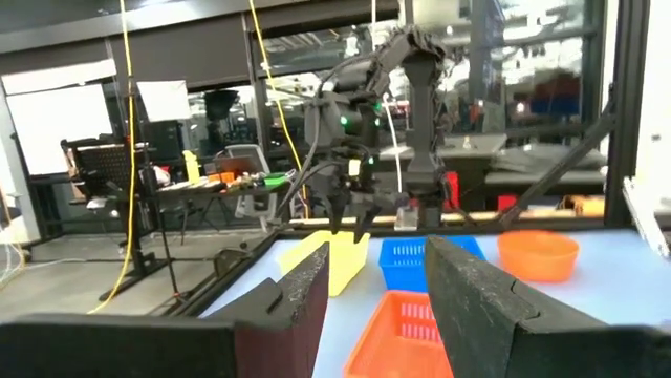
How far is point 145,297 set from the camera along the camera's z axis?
7.922 ft

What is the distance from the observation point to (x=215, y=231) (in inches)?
149.95

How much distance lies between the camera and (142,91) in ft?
10.75

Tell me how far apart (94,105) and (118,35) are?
76.9 centimetres

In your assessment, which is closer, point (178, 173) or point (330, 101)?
point (330, 101)

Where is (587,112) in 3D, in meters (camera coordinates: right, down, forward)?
(2.302, -0.731, 3.104)

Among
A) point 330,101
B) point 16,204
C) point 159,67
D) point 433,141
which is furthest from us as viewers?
point 16,204

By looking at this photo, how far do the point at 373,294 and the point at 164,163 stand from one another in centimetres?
267.9

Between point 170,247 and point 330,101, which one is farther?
point 170,247

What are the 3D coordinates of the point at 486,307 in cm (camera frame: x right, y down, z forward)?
(2.9, 2.2, 6.5)

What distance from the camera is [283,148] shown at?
3.49 metres

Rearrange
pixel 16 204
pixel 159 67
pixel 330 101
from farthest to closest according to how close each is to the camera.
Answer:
1. pixel 16 204
2. pixel 159 67
3. pixel 330 101

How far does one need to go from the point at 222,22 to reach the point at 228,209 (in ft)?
6.22

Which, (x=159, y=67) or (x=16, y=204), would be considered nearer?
(x=159, y=67)

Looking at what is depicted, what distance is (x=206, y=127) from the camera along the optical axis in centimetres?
357.5

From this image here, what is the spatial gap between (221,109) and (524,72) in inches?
117.17

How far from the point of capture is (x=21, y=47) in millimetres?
3507

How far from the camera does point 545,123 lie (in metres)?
3.16

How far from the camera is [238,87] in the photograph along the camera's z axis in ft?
11.38

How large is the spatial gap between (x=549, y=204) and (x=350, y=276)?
617mm

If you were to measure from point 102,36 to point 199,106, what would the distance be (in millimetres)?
1205

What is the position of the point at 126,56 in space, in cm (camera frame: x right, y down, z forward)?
(-218.4, -139.7, 345.8)

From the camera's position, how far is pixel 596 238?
64.6cm
